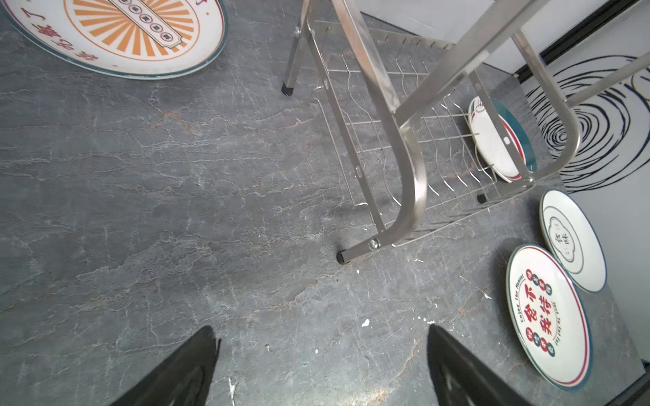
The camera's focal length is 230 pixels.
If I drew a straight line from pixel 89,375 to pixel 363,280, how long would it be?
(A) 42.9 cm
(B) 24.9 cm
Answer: B
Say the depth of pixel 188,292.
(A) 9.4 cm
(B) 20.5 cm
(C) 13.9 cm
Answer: B
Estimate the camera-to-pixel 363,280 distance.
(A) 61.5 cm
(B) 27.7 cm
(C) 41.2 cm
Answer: B
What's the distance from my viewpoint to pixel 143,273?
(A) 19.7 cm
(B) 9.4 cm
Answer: A
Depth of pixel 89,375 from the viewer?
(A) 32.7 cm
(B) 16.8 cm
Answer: B
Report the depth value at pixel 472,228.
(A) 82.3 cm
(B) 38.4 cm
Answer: B
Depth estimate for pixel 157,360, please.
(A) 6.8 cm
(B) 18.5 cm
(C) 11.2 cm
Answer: B
